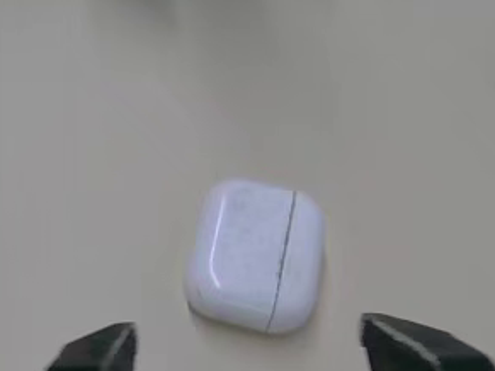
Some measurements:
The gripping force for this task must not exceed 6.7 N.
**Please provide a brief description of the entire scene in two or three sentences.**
A closed white case with rounded corners, resembling an earbud case, rests on a plain, pale greyish surface. A thin dark seam runs across the case, separating its lid from its body. The dark tips of the gripper are visible at the lower left and lower right of the photo.

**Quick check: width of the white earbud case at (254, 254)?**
4.1 cm

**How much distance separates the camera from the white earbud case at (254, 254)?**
20.8 cm

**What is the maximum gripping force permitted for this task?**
6.7 N

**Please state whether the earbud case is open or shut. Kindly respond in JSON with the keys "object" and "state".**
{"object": "earbud case", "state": "shut"}

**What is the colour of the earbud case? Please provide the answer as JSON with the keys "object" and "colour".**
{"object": "earbud case", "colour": "white"}

